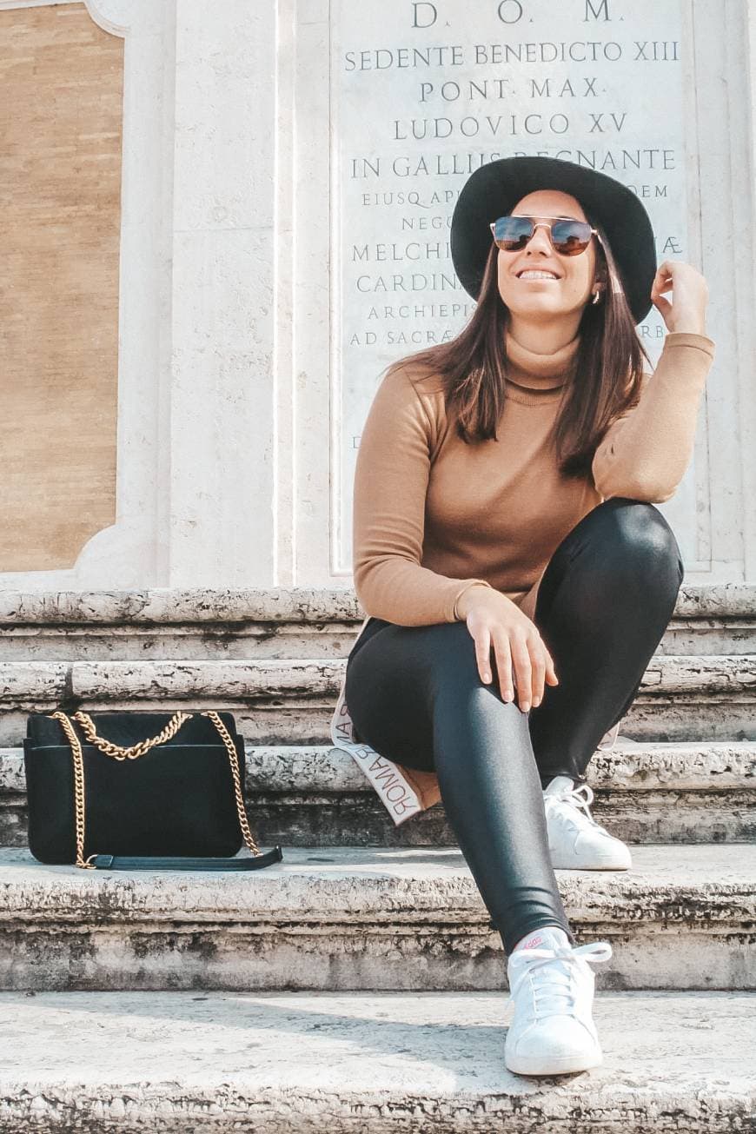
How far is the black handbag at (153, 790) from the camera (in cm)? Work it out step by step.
Opposite edges: (29, 847), (280, 849)
Physical size ≈ 29.9 cm
Apparent size = √((280 − 29)² + (849 − 847)²) = 251 px
Focal length ≈ 2310 px
Distance = focal length × physical size ÷ apparent size = 2310 × 29.9 ÷ 251 = 275.2 cm
